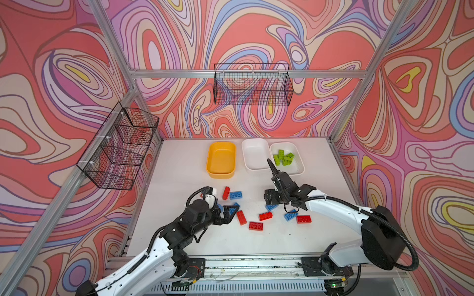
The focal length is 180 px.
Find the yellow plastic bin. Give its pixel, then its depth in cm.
(221, 163), 109.5 cm
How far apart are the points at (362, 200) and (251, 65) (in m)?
0.944
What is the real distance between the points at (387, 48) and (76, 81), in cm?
128.2
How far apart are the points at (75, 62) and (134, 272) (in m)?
0.716
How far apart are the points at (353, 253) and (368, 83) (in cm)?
86.1
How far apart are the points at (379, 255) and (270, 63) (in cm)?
88.7
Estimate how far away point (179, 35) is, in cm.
82.2
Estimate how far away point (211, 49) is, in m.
0.874
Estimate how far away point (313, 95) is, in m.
1.059
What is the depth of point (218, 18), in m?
0.782
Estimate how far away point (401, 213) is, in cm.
75.0
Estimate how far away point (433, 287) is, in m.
0.632
